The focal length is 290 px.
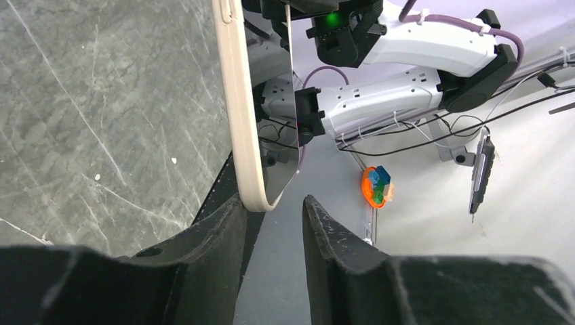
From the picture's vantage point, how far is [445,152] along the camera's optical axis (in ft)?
2.650

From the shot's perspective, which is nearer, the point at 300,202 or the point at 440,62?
the point at 440,62

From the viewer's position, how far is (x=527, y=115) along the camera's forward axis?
914 millimetres

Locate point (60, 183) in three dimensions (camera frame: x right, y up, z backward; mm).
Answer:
(-240, -21, -306)

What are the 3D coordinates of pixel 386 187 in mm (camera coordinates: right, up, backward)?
(336, -77, -981)

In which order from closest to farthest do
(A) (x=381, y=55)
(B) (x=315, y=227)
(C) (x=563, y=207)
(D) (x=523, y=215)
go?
(B) (x=315, y=227), (A) (x=381, y=55), (C) (x=563, y=207), (D) (x=523, y=215)

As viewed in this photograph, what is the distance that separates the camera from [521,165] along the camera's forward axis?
3.475 ft

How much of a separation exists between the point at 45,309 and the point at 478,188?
0.718 meters

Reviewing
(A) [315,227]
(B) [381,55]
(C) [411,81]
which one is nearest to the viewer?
(A) [315,227]

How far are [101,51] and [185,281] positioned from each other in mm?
430

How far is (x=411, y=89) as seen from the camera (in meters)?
0.447

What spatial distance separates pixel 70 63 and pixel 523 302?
44.9cm

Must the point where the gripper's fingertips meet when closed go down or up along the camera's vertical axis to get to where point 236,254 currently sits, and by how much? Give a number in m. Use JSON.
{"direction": "down", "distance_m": 0.021}

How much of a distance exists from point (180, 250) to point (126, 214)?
321 millimetres

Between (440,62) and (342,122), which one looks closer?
(440,62)

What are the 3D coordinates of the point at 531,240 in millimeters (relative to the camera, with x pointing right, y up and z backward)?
(1148, -355, -1354)

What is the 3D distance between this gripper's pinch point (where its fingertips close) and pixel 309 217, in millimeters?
40

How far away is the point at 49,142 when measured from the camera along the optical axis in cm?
31.0

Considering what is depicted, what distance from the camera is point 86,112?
34.8 centimetres

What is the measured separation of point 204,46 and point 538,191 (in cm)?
131.9

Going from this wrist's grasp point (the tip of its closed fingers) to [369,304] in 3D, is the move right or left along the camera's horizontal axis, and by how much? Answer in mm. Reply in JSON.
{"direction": "right", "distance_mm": 19}

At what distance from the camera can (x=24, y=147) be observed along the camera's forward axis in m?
0.291

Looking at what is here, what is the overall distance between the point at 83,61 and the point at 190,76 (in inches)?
6.56

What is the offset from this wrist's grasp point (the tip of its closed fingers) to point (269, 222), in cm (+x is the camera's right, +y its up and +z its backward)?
(-2.6, -9.0, -39.2)

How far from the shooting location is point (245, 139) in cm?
11.6

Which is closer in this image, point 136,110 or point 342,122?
point 136,110

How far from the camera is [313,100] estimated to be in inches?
19.48
